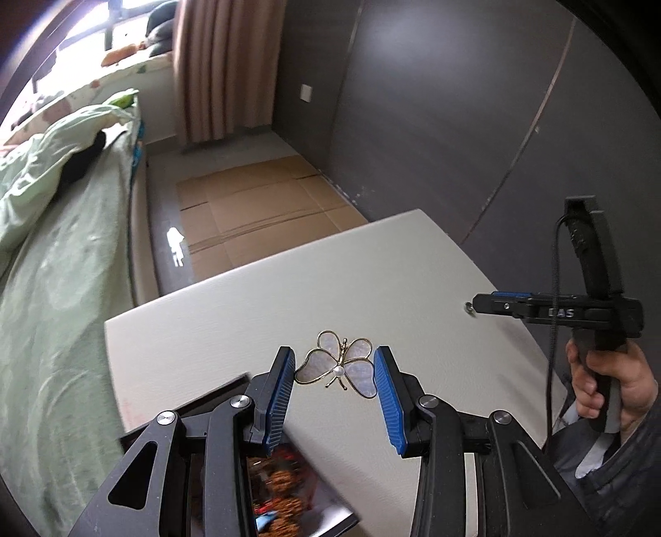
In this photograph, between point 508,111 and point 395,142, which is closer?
point 508,111

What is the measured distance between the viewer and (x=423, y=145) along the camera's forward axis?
63.4cm

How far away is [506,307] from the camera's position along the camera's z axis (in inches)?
7.47

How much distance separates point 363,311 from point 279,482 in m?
0.168

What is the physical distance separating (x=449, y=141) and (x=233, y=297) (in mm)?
667

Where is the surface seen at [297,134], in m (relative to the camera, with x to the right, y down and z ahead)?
(-0.189, -0.817, 1.180)

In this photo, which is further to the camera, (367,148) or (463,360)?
(367,148)

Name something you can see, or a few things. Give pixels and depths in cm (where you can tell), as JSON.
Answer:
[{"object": "white table", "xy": [198, 331], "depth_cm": 19.8}, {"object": "ring", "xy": [469, 307]}, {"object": "gold butterfly brooch", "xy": [340, 366]}, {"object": "dark wall", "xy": [455, 124], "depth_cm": 51.8}, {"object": "open dark box", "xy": [231, 388], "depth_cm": 13.2}, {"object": "green duvet", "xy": [54, 248]}]

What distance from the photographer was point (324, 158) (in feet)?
3.527

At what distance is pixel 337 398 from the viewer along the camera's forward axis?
0.625 feet

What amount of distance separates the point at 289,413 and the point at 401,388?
12.3 centimetres

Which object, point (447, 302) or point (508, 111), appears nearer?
point (447, 302)

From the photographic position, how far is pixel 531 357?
23.6 centimetres

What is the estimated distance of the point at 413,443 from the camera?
6.1 cm

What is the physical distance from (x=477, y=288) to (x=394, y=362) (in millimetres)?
241

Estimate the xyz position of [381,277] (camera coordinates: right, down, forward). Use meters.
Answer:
(0.052, -0.010, 0.268)

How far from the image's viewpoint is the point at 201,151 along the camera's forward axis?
1156 mm

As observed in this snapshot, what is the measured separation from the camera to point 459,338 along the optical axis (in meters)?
0.241
